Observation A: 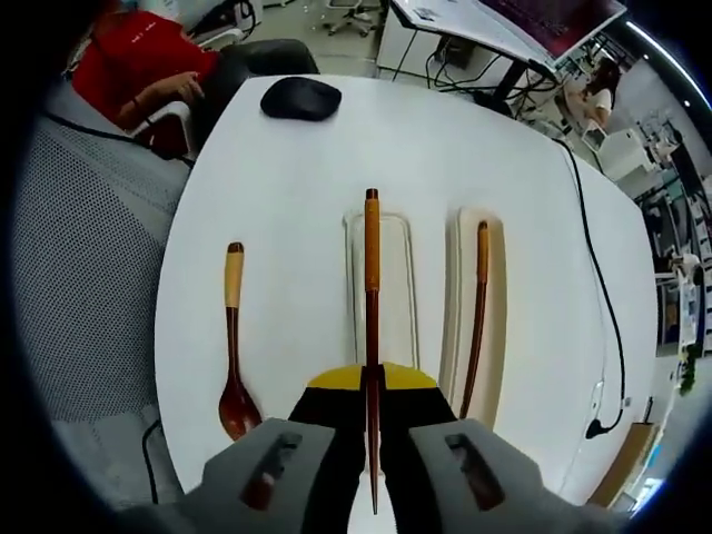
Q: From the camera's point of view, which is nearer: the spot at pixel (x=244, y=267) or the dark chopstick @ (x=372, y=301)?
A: The dark chopstick @ (x=372, y=301) is nearer the lens.
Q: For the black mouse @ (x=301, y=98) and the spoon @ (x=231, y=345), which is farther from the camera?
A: The black mouse.
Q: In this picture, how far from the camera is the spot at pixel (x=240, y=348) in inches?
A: It's roughly 6.4 inches from the lens.
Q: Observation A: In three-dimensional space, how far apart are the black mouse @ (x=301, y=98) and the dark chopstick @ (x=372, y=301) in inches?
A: I get 9.2 inches.
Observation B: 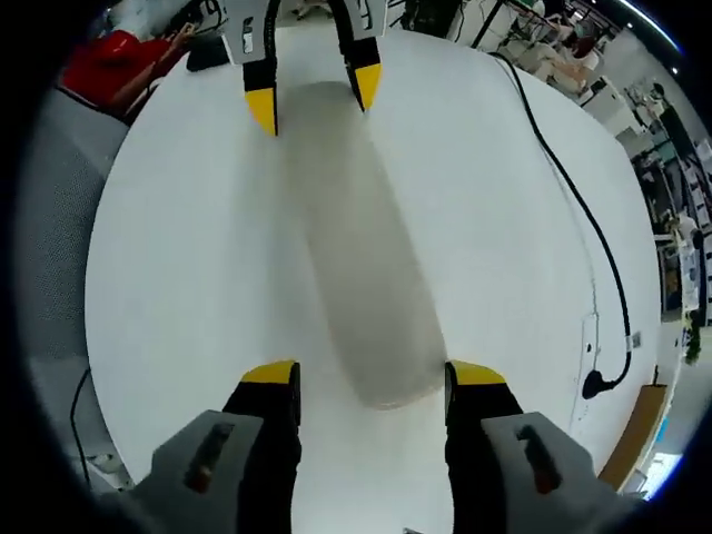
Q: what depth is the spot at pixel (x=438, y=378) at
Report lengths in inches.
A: Roughly 5.6 inches.
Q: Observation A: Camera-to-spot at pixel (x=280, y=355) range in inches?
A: The depth is 6.6 inches.
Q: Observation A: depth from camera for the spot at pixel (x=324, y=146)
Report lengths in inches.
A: Somewhere near 8.7 inches.
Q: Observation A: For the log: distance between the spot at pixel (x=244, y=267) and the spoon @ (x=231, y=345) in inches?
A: Just about 2.6 inches.
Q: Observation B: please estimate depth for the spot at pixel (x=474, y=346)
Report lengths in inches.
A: Roughly 5.9 inches from the viewpoint.
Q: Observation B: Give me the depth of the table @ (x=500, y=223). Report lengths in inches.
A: The table @ (x=500, y=223) sits about 6.8 inches away.
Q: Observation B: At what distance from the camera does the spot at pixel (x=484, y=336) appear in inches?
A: The depth is 6.0 inches.
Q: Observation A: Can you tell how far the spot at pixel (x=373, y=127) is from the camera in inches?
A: It's about 9.4 inches away.
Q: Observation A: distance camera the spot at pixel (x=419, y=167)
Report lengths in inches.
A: That's 9.1 inches.
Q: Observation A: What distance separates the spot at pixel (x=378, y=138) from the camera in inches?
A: Somewhere near 9.2 inches.
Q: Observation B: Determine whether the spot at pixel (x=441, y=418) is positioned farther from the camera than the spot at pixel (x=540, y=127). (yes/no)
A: no
